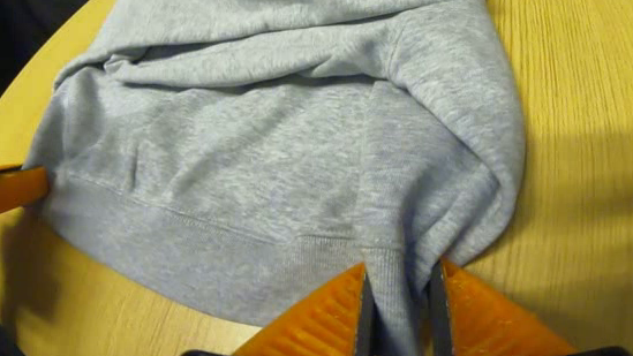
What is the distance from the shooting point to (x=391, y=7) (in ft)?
0.68

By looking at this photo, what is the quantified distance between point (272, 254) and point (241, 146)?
0.08 meters

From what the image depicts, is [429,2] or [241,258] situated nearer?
[241,258]

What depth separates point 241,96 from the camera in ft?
0.78

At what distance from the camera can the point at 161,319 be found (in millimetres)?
176

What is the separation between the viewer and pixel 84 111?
26.8 cm

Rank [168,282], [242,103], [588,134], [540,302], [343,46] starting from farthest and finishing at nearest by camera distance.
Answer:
1. [242,103]
2. [343,46]
3. [168,282]
4. [588,134]
5. [540,302]

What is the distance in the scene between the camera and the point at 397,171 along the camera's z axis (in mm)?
152

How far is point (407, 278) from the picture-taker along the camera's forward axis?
13.7 cm

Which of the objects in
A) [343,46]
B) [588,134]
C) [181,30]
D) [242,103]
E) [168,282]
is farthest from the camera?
[181,30]

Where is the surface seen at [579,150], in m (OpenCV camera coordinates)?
(0.127, -0.011, 0.148)

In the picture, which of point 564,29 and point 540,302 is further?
point 564,29

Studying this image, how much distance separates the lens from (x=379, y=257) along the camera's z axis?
0.442 feet

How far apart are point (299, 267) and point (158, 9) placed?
0.922 feet

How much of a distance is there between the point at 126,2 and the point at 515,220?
16.13 inches

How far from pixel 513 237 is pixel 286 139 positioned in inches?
5.23

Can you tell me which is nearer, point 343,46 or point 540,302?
point 540,302

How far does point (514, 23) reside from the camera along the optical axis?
20.2 centimetres

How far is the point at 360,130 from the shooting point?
196 millimetres

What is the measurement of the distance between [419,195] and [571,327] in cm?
9.3

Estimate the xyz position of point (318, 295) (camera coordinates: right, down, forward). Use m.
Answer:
(-0.001, 0.047, 0.126)

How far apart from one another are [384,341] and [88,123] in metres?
0.28

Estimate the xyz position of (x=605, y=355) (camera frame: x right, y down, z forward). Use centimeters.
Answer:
(6.3, 5.4, 5.9)
